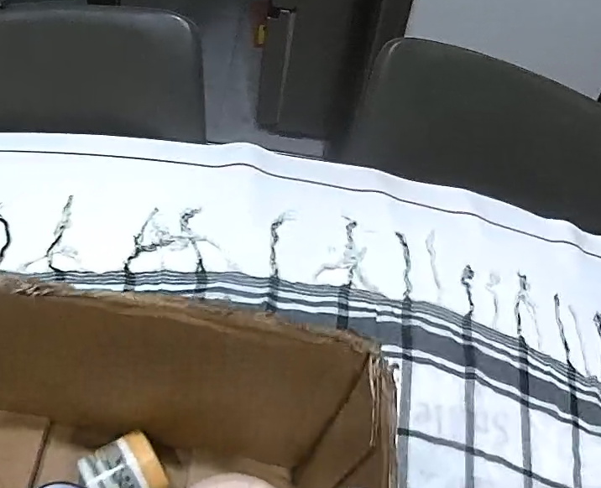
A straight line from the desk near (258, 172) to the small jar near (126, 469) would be 307 millimeters long.
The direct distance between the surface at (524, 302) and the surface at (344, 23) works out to 1216 millimeters.
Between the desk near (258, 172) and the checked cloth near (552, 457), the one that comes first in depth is the checked cloth.
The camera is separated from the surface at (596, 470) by 337 millimeters.
